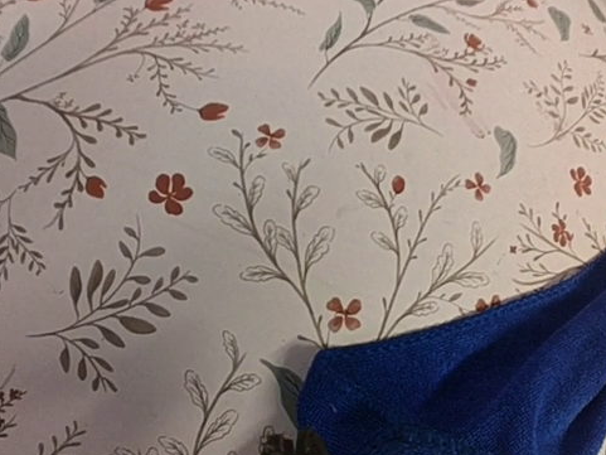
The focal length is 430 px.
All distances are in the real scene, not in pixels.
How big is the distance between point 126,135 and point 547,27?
252 millimetres

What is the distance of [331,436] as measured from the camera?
0.400 feet

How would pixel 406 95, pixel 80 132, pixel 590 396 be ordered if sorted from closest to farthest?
pixel 590 396 < pixel 80 132 < pixel 406 95

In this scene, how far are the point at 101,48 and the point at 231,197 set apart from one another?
99mm

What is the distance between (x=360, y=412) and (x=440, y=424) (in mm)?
32

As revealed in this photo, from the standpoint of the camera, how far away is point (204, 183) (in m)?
0.161

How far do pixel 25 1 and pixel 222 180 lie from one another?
15.8cm

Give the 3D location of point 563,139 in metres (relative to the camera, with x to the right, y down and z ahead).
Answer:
(0.138, -0.047, 0.196)

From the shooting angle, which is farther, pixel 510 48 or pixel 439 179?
pixel 510 48

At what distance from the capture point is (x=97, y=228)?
0.493 ft

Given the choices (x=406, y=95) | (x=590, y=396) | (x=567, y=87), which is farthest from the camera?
(x=567, y=87)

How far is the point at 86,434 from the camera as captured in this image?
0.128 meters

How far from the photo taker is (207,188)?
0.528 ft

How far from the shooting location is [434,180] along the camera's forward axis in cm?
17.6

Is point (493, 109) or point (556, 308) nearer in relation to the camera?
point (556, 308)

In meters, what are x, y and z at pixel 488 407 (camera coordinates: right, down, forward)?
(0.065, 0.063, 0.132)

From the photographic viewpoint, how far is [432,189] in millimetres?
175

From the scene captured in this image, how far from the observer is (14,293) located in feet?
0.452

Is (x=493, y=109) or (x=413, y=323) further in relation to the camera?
(x=493, y=109)

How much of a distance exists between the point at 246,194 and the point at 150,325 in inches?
2.38

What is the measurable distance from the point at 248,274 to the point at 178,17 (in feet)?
0.420

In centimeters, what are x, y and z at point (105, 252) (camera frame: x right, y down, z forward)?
(-7.3, 0.9, 14.8)

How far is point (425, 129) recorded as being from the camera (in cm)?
18.3
